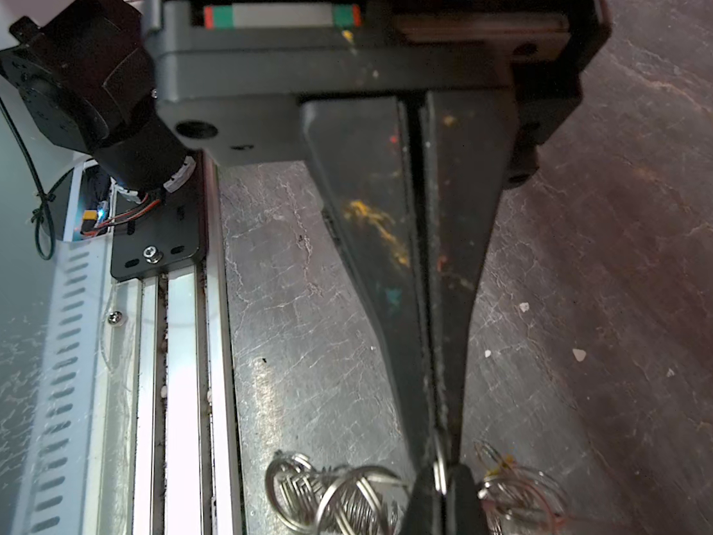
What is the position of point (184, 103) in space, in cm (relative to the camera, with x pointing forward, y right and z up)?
(9.2, -3.3, 3.0)

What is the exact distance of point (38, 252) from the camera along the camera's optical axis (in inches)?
16.36

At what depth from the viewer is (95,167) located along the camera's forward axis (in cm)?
45.5

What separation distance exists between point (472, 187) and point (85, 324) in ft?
1.192

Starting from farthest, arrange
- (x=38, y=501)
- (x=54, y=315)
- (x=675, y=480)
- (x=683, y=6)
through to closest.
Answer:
(x=683, y=6) > (x=54, y=315) > (x=38, y=501) > (x=675, y=480)

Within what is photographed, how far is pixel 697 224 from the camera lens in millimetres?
299

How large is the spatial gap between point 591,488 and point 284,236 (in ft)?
0.917

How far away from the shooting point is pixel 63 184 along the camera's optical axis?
1.481ft

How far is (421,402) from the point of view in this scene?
3.80 inches

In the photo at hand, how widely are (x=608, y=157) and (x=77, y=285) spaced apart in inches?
17.75

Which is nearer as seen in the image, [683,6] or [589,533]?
[589,533]

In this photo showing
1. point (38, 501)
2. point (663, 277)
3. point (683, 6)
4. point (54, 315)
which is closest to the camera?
point (663, 277)

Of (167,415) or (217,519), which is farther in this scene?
(167,415)

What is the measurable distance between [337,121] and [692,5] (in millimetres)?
553

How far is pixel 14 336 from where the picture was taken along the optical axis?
0.379 meters

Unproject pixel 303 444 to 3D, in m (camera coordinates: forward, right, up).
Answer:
(0.295, -0.030, -0.106)

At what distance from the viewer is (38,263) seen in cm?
41.0

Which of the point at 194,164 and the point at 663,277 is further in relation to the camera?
the point at 194,164

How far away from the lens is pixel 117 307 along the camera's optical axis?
1.227 ft

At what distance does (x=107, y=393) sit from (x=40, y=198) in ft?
0.677

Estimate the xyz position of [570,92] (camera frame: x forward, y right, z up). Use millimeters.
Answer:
(110, 60, 46)

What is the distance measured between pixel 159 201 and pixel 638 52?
47.9 cm

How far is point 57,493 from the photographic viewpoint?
31.6cm
